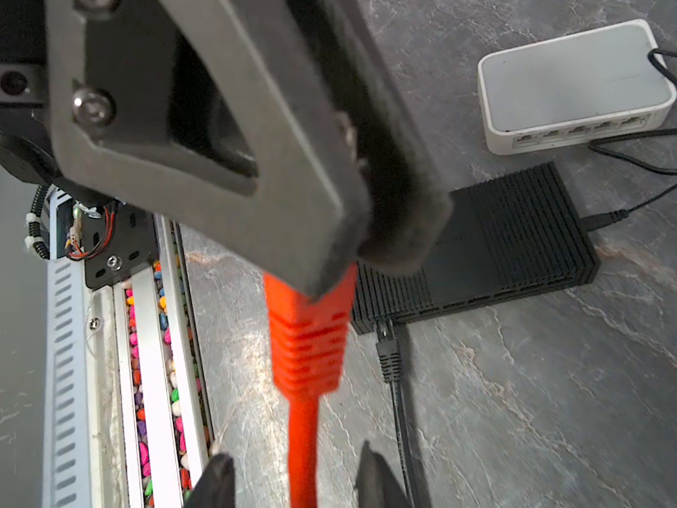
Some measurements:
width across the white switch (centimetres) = 7.3
